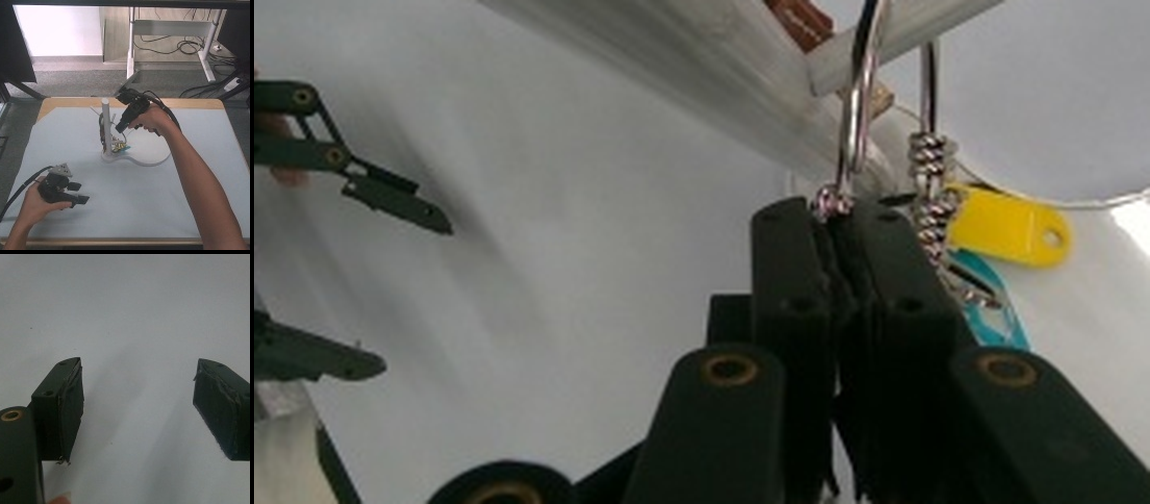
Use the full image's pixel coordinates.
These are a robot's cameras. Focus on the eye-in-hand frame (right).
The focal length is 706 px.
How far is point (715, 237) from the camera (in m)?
0.272
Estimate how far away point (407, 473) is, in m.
0.309
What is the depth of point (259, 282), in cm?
34.4
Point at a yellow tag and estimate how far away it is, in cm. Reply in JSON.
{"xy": [1009, 224], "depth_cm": 21.9}
